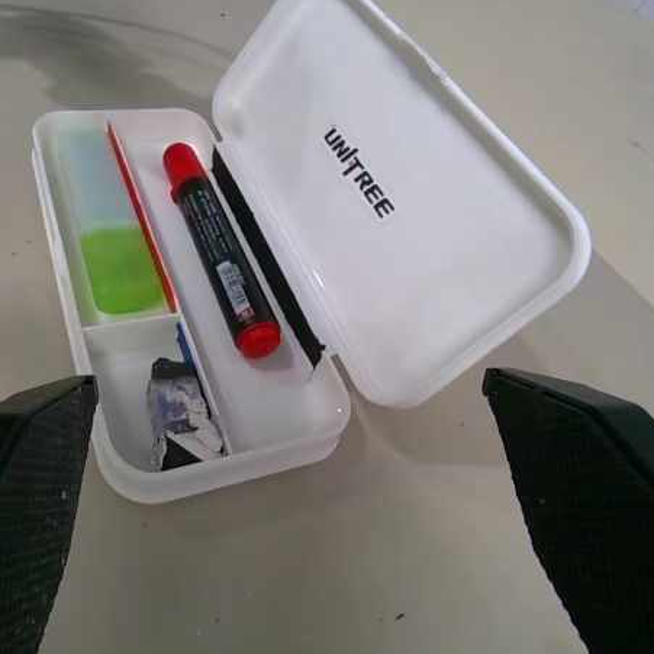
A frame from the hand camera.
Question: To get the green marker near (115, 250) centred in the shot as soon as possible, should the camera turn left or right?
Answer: left

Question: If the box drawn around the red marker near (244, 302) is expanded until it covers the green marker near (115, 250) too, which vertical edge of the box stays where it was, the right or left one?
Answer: right

